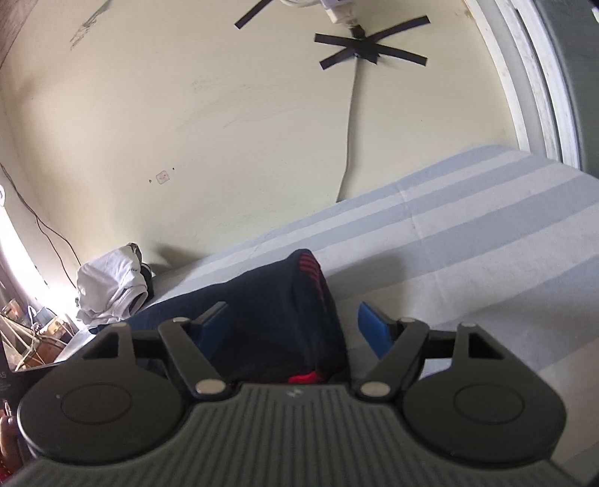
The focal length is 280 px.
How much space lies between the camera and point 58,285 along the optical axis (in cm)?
69.7

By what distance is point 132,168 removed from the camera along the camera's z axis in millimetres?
507

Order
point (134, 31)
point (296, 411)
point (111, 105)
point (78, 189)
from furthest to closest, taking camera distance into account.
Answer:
point (78, 189), point (111, 105), point (134, 31), point (296, 411)

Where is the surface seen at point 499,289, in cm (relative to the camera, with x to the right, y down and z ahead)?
(15.9, 3.4, 17.6)

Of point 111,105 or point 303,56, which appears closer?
point 303,56

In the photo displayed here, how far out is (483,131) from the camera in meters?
0.362

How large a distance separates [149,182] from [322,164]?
14.07 inches

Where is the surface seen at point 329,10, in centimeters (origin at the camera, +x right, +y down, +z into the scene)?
(4.6, -34.3, 29.9)

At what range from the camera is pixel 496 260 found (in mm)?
201

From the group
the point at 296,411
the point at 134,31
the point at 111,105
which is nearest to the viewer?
the point at 296,411

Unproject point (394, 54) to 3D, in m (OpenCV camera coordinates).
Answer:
(0.151, -0.298, 0.340)

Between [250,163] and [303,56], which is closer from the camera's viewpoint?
[303,56]

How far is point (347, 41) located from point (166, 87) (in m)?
0.333

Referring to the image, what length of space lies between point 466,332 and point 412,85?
0.415 m

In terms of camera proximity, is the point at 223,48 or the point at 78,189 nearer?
the point at 223,48

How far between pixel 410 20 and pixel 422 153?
0.752ft

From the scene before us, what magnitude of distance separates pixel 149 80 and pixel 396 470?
60.6cm

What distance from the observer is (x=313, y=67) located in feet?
1.232

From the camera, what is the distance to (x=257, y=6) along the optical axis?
0.336 metres

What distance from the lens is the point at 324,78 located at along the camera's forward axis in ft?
1.250

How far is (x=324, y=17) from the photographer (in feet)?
1.091

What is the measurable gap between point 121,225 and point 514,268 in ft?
2.389

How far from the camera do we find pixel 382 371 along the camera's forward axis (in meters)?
0.064
